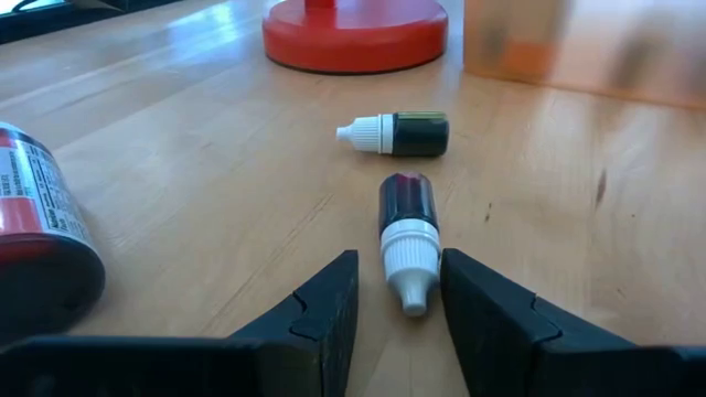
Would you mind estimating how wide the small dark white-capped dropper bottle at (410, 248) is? About 1.6 cm.
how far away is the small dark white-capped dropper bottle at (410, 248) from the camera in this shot Maybe 9.8 cm.
